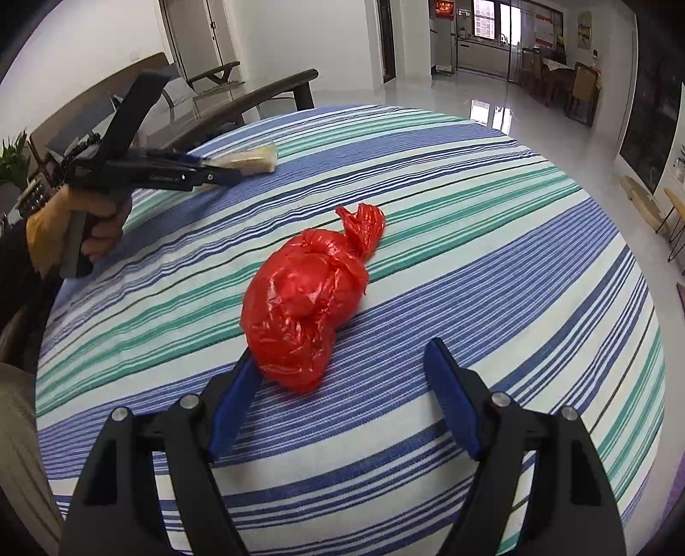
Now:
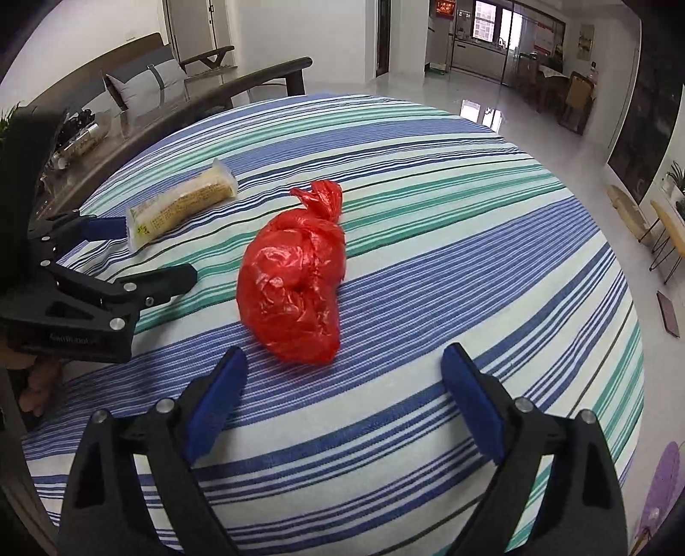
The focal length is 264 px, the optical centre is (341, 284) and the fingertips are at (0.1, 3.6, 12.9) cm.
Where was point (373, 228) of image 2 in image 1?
[389, 251]
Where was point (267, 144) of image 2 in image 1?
[278, 164]
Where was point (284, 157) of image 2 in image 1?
[295, 177]
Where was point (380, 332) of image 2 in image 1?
[397, 363]
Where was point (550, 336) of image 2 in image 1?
[570, 356]
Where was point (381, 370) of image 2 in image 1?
[398, 402]
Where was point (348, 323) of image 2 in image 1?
[365, 354]
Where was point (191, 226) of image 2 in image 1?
[204, 255]
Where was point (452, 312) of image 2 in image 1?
[471, 338]
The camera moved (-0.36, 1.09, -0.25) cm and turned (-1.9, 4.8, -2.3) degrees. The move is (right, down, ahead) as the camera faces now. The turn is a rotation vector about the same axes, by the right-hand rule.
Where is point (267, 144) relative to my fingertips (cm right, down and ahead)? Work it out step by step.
Match in image 1: (278, 164)
Lens distortion: too large to triangulate
Estimated depth ≈ 24.4 cm
Right of the camera ≈ -7.9 cm
Down from the camera ≈ -14.9 cm
From the fingertips = (right, down, depth) - fingertips = (-7.9, -14.9, 24.4) - (0.1, 3.6, 12.9) = (-8.0, -18.5, 11.5) cm
Between the fingers? no
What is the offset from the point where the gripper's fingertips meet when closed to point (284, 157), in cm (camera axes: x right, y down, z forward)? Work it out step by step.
Match in image 1: (295, 177)
Lens distortion: too large to triangulate
Estimated depth ≈ 22.3 cm
Right of the camera ≈ -5.4 cm
Down from the camera ≈ -11.9 cm
From the fingertips = (right, down, depth) - fingertips = (-5.4, -11.9, 22.3) - (0.1, 3.6, 12.9) = (-5.5, -15.5, 9.4) cm
Between the fingers? no
